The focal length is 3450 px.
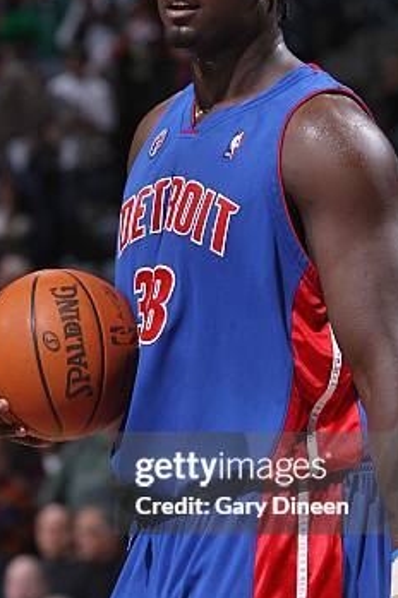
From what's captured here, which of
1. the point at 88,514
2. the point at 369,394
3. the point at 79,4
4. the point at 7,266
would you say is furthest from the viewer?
the point at 79,4

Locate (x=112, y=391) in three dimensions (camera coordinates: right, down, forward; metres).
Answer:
(-0.15, 0.16, 5.95)

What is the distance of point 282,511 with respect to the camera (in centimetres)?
555

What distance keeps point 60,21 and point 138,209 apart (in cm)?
2175

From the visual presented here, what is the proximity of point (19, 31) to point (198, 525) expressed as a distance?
21878 millimetres

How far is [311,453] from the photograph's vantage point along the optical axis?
561 centimetres

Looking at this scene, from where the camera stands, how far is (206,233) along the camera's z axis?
570cm

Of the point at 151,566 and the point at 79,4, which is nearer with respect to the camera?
the point at 151,566

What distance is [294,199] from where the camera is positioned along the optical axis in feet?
18.2

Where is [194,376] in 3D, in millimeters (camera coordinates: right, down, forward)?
(-7, 128, 5705)

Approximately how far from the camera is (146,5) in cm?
2539

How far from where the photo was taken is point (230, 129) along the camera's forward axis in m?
5.79

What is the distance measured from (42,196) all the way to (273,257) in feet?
56.1

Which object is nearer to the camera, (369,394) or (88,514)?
(369,394)

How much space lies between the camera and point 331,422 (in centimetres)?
566

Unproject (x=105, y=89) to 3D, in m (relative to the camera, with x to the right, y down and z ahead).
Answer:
(-0.65, -1.46, 24.03)

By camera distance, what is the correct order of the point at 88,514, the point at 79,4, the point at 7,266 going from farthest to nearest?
the point at 79,4
the point at 7,266
the point at 88,514

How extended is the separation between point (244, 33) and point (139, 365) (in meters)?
0.60

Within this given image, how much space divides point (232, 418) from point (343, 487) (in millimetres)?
216

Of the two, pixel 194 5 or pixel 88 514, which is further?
pixel 88 514

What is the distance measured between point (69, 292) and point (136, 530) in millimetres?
504

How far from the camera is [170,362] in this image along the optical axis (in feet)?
19.0

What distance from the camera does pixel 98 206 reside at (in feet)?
75.8
